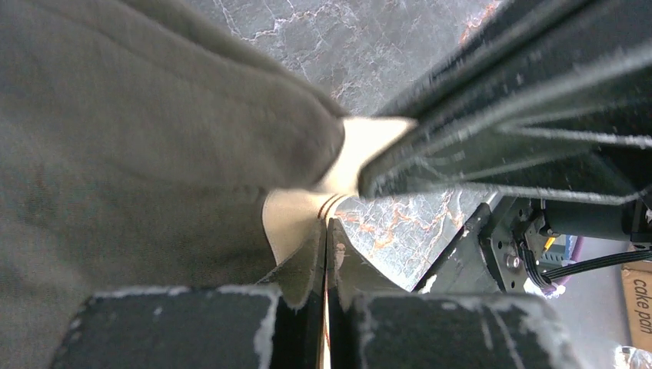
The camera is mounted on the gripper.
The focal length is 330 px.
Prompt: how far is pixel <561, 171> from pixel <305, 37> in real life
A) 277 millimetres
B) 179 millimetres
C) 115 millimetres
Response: C) 115 millimetres

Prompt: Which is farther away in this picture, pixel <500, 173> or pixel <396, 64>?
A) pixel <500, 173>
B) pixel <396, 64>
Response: B) pixel <396, 64>

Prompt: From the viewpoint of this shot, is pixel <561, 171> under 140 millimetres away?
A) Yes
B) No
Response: A) Yes

